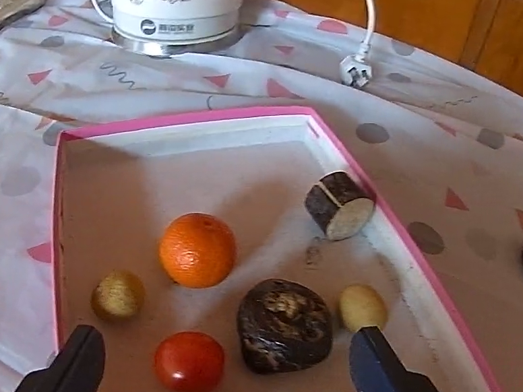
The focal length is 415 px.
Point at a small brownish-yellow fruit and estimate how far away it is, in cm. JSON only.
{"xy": [118, 295], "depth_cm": 18.2}
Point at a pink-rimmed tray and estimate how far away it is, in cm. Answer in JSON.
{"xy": [432, 290], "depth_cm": 19.7}
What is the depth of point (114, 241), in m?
0.230
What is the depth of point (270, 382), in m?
0.182
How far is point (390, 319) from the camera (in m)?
0.210
